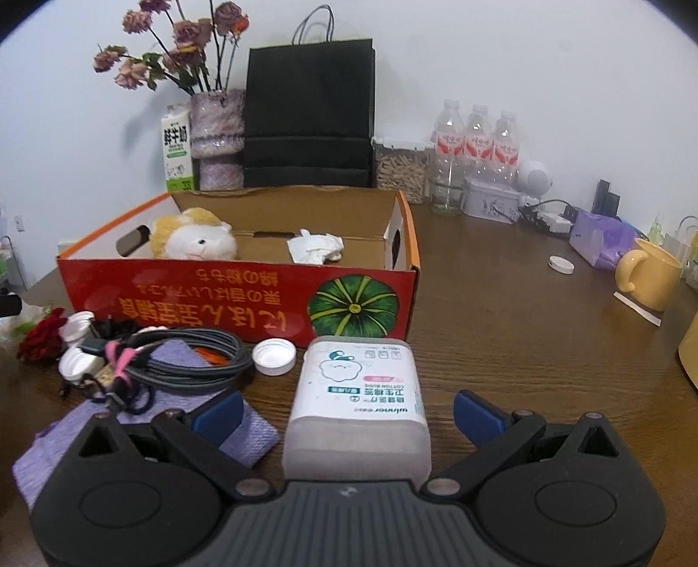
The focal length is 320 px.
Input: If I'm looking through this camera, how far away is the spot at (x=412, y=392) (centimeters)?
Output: It's about 15.4 centimeters away.
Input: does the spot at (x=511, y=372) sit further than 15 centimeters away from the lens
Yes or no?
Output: yes
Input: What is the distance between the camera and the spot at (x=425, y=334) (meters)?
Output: That's 0.260 meters.
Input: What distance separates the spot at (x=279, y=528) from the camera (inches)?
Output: Roughly 1.7 inches.
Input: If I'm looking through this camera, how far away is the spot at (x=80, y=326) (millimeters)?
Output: Close to 219 millimeters.
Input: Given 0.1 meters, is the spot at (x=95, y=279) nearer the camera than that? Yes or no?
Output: no
